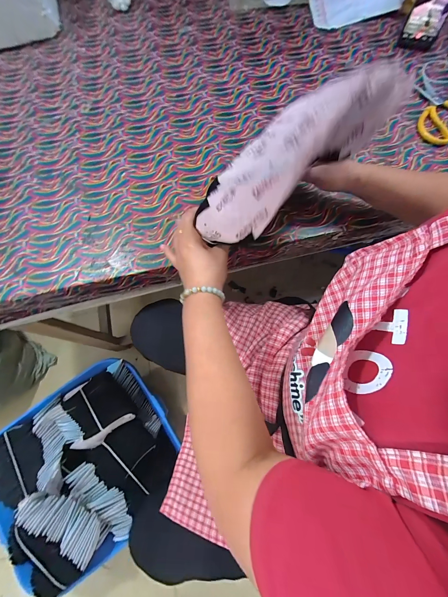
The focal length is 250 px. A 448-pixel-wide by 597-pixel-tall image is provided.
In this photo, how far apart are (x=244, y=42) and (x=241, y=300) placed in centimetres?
82.4

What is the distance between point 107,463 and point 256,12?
1.32m

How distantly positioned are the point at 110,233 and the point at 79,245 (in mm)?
62

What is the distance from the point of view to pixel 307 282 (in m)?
1.12

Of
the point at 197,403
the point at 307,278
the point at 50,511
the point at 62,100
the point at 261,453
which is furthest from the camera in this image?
the point at 307,278

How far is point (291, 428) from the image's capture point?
31.8 centimetres

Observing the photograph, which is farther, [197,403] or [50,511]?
[50,511]

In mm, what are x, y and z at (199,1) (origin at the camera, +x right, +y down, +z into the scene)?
(-65, -783, 656)

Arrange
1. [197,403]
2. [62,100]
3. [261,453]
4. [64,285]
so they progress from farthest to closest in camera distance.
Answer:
[62,100] > [64,285] > [197,403] > [261,453]

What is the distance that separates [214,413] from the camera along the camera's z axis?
24.4cm

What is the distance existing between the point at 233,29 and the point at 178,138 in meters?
0.36

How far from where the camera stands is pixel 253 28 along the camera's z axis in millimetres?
628

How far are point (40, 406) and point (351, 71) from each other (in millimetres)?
1359

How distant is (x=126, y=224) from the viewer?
1.573 ft

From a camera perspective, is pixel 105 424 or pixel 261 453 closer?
pixel 261 453

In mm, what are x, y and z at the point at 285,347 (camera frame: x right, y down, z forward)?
(107, 85, 434)

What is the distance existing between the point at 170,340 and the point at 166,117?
0.50m

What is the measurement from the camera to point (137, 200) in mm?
496

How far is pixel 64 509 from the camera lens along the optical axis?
2.244 feet

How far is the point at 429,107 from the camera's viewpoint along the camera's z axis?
0.54 m

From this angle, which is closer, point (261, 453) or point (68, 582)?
point (261, 453)

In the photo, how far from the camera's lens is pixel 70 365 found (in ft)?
3.86

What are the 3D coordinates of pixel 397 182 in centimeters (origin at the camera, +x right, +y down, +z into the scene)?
(27.3, -18.3, 39.2)
